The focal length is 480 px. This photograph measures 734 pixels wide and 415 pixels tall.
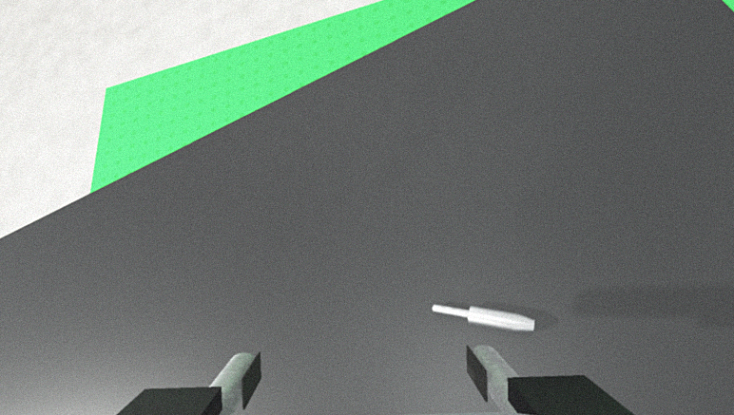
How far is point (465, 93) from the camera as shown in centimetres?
28.0

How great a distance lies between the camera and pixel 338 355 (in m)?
0.245

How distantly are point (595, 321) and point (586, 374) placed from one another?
2.4 centimetres

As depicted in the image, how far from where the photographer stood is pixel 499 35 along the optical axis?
11.35 inches

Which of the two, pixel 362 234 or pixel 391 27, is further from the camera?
pixel 391 27

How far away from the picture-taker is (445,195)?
0.261 meters

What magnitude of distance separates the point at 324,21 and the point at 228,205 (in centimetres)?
14.5

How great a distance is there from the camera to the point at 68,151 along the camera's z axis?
1.312 meters

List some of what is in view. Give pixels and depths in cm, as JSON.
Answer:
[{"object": "plug", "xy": [491, 317], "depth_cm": 22.2}]

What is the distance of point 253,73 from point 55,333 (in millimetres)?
214

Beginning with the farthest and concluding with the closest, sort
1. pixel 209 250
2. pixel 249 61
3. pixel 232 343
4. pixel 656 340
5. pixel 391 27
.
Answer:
pixel 249 61
pixel 391 27
pixel 209 250
pixel 232 343
pixel 656 340

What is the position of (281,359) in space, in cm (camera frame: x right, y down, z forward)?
(-4.5, 8.1, 25.3)

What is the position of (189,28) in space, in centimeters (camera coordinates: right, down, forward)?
(-50.2, -50.5, 135.2)

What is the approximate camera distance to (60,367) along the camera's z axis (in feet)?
0.958

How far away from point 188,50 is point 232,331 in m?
1.238

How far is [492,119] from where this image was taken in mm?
269

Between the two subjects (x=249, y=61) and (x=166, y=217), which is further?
(x=249, y=61)

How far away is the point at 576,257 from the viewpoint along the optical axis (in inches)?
9.04
